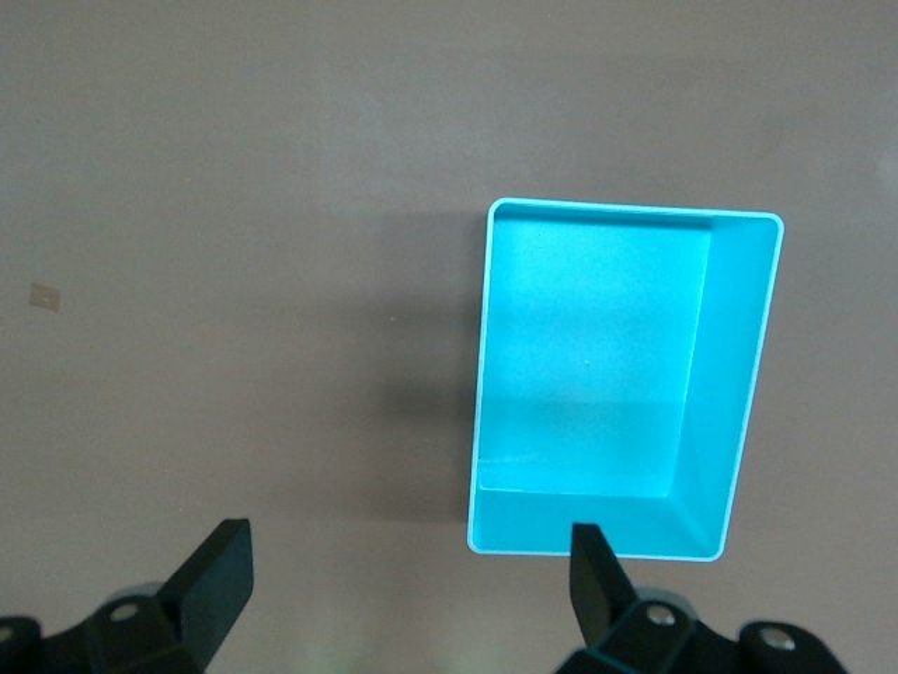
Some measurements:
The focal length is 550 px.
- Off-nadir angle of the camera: 13 degrees
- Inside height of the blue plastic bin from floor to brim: 0.099 meters
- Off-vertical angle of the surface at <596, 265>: 89 degrees
